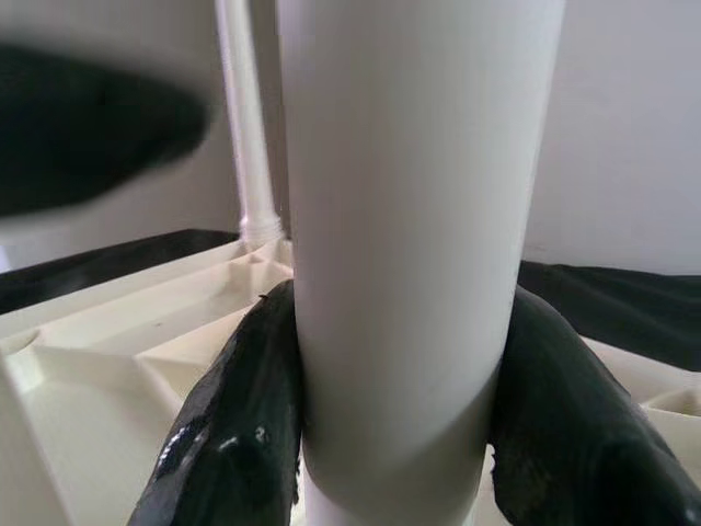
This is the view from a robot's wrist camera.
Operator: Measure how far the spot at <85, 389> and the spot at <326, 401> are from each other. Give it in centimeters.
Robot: 36.8 centimeters
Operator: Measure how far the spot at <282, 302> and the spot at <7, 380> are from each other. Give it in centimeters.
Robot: 39.2 centimeters
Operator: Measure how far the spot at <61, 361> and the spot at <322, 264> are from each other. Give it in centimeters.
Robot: 41.5 centimeters
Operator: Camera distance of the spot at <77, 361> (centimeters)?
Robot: 38.6 centimeters
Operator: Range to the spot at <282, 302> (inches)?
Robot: 3.0 inches
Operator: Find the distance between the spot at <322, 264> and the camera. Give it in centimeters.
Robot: 6.3 centimeters
